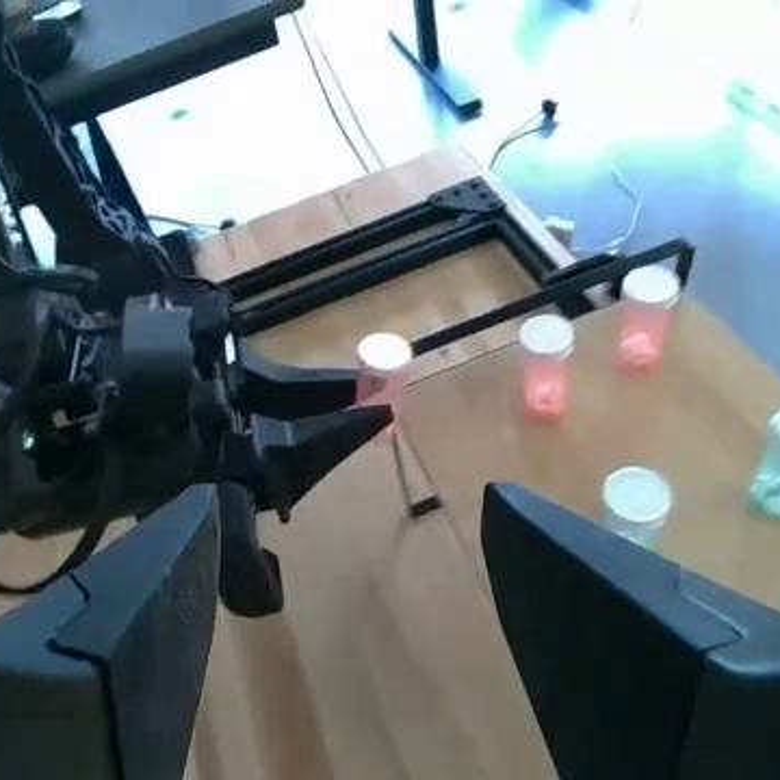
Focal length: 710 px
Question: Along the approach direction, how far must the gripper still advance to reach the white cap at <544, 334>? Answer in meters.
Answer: Only counting the approach direction, the white cap at <544, 334> is forward of the fingertip plane by 0.254 meters.

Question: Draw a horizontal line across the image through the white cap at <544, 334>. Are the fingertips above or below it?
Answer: The fingertips appear below the white cap at <544, 334> in the image.

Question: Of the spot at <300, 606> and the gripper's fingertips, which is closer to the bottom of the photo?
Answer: The spot at <300, 606> is closer to the bottom edge than the gripper's fingertips.

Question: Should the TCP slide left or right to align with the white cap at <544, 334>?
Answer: Compared with the jaws, the white cap at <544, 334> is off to the right.

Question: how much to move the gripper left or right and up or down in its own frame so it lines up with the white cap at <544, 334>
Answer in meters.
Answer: The sideways and vertical offset from the gripper's axis to the white cap at <544, 334> is 0.118 meters to the right and 0.044 meters down.

